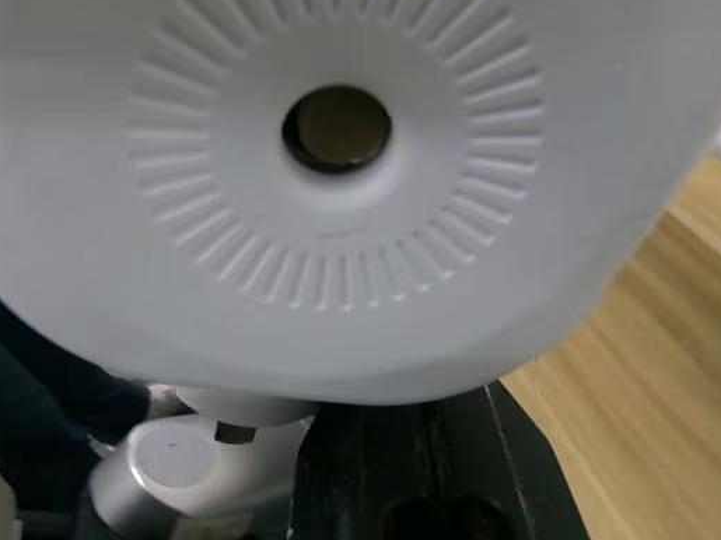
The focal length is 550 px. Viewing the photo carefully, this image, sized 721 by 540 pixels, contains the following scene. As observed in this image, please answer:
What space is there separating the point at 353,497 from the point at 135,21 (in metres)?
0.05

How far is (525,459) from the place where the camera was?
0.06m

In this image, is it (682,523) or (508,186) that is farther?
(682,523)

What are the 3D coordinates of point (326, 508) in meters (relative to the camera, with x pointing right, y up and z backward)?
(-0.004, -0.026, -0.060)

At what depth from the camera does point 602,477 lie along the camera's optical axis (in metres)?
0.29

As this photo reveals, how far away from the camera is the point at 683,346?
313 millimetres

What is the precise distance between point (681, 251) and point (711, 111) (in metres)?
0.34

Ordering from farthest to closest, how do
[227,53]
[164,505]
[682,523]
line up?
[164,505], [682,523], [227,53]

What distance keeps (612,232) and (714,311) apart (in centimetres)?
31.6

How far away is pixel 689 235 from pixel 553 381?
0.13 meters

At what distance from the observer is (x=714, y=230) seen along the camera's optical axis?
1.141 feet

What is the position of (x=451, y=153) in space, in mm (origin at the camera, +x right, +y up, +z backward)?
(9, 12, -55)

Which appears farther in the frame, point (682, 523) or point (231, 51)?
point (682, 523)

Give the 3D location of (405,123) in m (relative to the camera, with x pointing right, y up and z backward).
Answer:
(0.004, 0.014, -0.054)

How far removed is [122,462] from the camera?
328 mm

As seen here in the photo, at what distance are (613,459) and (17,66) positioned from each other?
31.9 centimetres

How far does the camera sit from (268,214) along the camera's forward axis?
0.06 m

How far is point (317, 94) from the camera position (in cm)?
5.5

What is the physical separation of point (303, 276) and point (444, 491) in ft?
0.09

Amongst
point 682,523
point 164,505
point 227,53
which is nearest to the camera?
point 227,53

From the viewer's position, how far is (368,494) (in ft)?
0.20

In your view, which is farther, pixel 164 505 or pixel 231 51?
pixel 164 505

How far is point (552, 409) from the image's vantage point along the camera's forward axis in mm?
319
